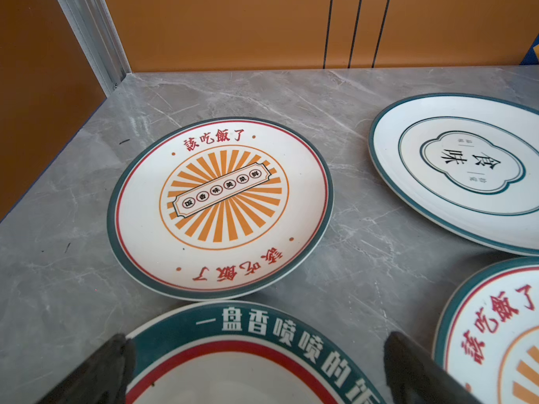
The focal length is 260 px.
Operator: Which way should the cream plate at <498, 171> be pushed to move it toward the nearest side edge of the photo, right or left?
Robot: right
Operator: The cream plate at <498, 171> would fall on which page of a book spread, right or left, if the image is printed as-is?
Robot: right
